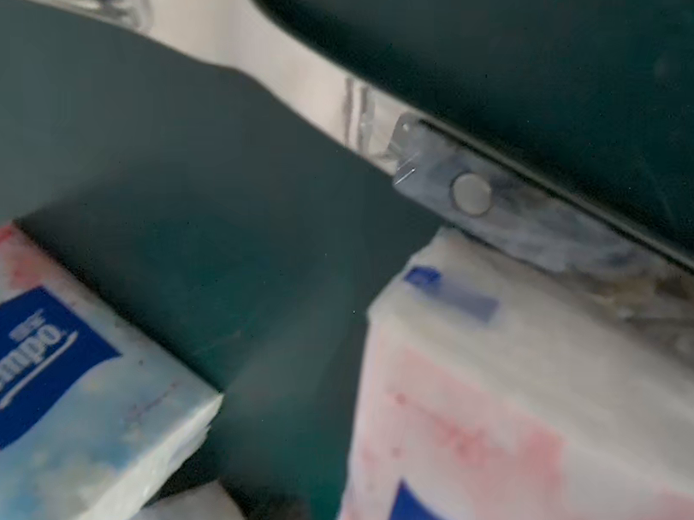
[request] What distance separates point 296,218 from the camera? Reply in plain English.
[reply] The distance from the camera to point 296,218 comes out to 12.5 cm.
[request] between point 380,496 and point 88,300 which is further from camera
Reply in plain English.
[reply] Between point 88,300 and point 380,496, the one that lies farther from the camera is point 88,300.
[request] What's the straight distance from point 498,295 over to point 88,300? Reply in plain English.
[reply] Point 498,295 and point 88,300 sit about 12.5 cm from each other.
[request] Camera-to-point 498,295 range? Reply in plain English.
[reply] Point 498,295 sits 8.1 cm from the camera.
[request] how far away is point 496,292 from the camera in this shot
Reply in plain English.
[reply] The distance between the lens and point 496,292 is 8.2 cm.
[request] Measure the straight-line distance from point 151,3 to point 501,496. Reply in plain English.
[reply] In the real scene, point 151,3 and point 501,496 are separated by 9.6 cm, point to point.
